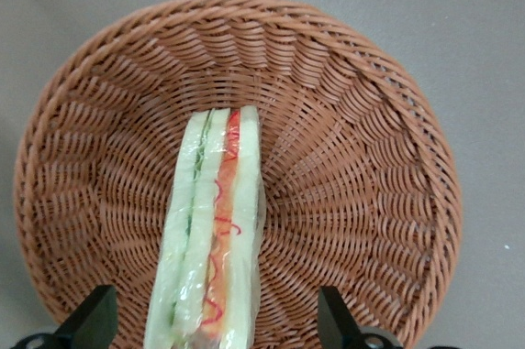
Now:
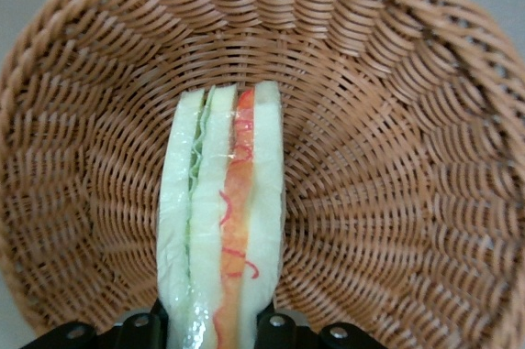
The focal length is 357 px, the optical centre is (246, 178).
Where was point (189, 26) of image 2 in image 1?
[185, 65]
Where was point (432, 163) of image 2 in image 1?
[375, 169]
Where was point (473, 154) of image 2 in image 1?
[399, 160]
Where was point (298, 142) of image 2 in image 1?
[271, 153]
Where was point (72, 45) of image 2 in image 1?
[96, 80]
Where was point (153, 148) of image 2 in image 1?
[156, 161]
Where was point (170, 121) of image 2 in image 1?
[170, 138]
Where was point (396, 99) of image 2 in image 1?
[344, 120]
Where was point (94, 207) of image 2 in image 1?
[103, 211]
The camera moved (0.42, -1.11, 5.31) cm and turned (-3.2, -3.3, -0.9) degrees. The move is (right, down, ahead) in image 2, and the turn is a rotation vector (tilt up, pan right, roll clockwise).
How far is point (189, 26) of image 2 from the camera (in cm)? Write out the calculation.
Same point in image 1: (185, 65)
Lens distortion: small
Without the rotation = (185, 65) rotated by (3.2, 3.3, 0.9) degrees = (207, 43)
Disparity in x = 207 - 189 = 18 px
Pixels from centre = 207 - 246 = -39 px
Depth = (focal length * move right - pixels from centre * move ahead) / disparity = (357 * 0.42 - (-39) * 5.31) / 18 = (149.94 - (-207.09)) / 18 = 357.03 / 18 = 19.8 cm
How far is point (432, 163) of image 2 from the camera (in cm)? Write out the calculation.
Same point in image 1: (375, 169)
Lens distortion: small
Without the rotation = (375, 169) rotated by (3.2, 3.3, 0.9) degrees = (399, 151)
Disparity in x = 399 - 432 = -33 px
Pixels from centre = 399 - 246 = 153 px
Depth = (focal length * move right - pixels from centre * move ahead) / disparity = (357 * 0.42 - 153 * 5.31) / (-33) = (149.94 - 812.43) / (-33) = -662.49 / (-33) = 20.1 cm
